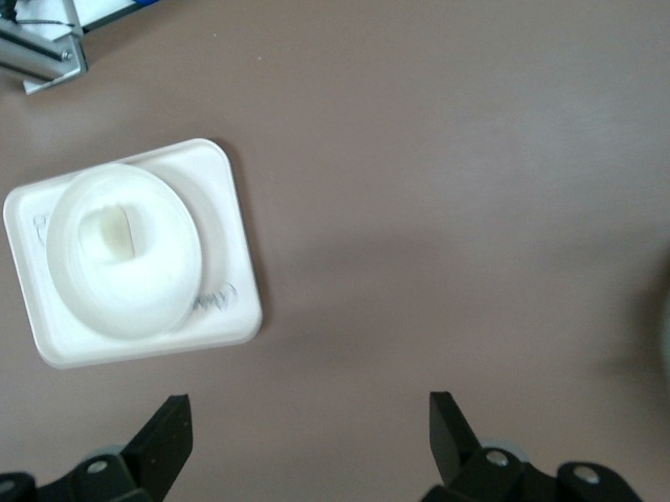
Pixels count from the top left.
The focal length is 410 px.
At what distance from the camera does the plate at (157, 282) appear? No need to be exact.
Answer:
45 cm
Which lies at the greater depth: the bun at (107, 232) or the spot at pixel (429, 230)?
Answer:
the bun at (107, 232)
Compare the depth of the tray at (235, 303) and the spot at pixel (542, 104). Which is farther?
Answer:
the tray at (235, 303)
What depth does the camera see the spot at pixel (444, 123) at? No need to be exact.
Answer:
38 cm
